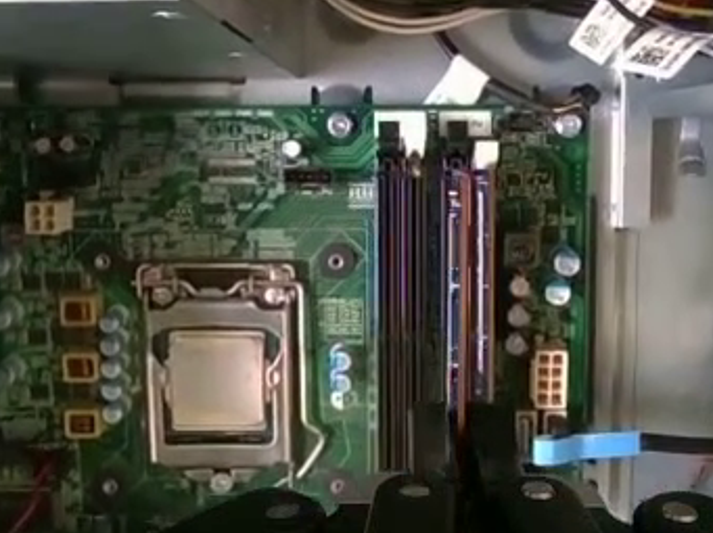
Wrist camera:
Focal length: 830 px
If you kept only the pixel columns with index below width / 2, would the CPU socket still be visible?
=> Yes
Which direction, right or left, would a camera pan that heads toward the CPU socket?
=> Left
